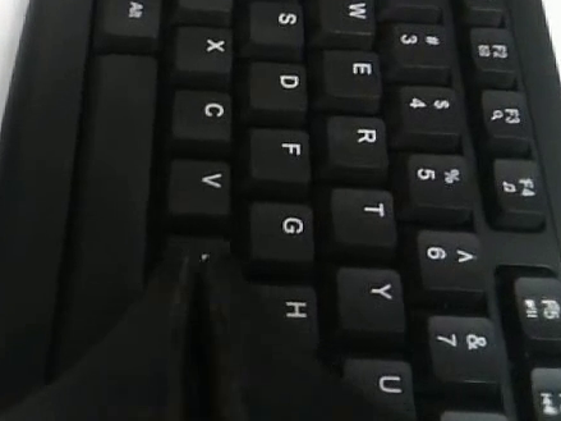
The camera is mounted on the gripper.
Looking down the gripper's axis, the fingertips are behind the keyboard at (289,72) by 6 cm.
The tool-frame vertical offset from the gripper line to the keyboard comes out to 4 cm up.
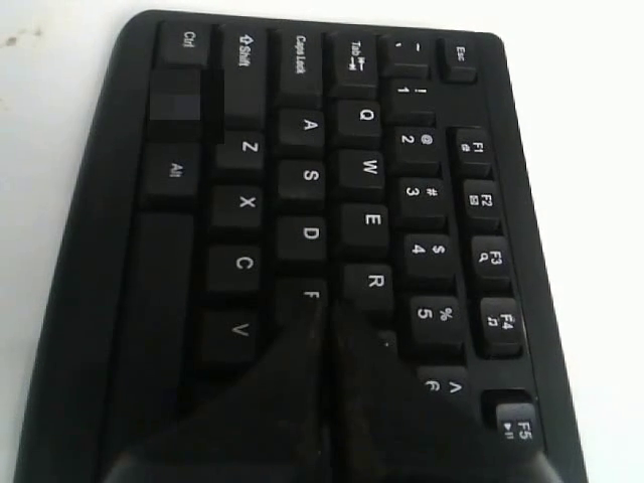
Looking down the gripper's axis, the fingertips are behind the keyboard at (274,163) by 5 cm.
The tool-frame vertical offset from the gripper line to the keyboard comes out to 4 cm up.
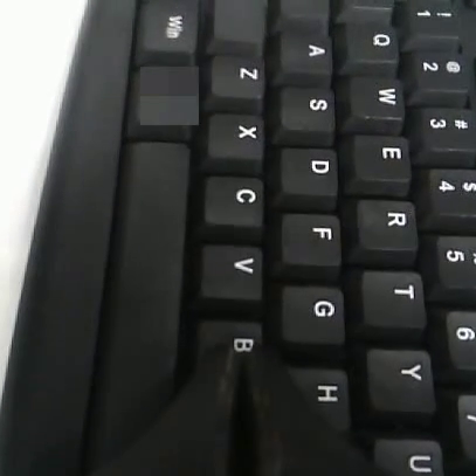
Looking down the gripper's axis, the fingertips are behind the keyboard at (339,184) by 5 cm.
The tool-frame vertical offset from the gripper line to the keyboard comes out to 4 cm up.
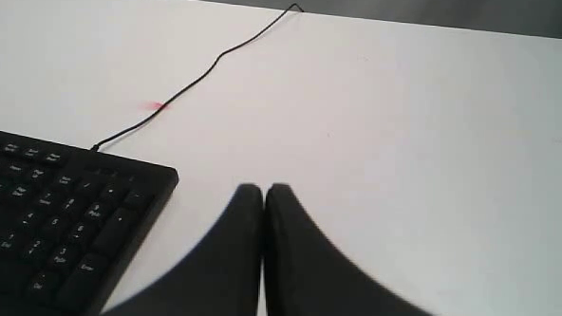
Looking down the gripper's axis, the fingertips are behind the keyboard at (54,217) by 17 cm.
